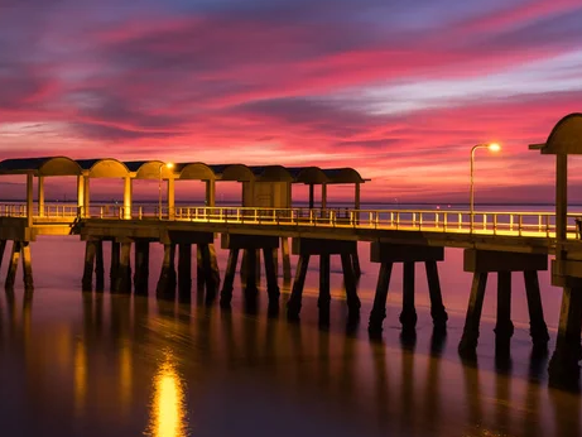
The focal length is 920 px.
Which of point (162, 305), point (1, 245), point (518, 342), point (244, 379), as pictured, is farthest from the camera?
point (1, 245)

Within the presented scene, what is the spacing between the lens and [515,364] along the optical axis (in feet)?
109

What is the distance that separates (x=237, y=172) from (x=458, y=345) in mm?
27905

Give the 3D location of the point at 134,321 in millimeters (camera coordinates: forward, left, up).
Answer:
(43595, 7386, -4854)

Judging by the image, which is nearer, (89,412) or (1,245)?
(89,412)

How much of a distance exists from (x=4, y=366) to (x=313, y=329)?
44.8 feet

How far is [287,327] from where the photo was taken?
41569 millimetres

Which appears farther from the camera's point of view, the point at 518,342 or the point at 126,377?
the point at 518,342

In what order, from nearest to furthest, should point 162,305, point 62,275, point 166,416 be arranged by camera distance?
1. point 166,416
2. point 162,305
3. point 62,275

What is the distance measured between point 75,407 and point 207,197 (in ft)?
137

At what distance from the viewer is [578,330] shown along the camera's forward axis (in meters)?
29.0

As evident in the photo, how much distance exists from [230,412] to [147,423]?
256 cm

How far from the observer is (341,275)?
227 feet

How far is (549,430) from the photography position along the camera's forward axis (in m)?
24.7

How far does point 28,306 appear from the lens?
5015cm

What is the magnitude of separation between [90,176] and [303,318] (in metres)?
21.5

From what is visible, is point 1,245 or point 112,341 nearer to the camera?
point 112,341

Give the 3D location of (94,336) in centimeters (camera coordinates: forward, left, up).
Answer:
(3963, 845, -506)

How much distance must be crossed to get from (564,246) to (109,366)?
1631 centimetres

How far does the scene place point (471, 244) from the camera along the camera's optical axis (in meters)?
33.4

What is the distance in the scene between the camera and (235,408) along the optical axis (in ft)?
88.7

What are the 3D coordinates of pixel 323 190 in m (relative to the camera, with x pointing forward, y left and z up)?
(66.37, -2.36, 2.04)

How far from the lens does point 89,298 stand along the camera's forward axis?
53.1 meters
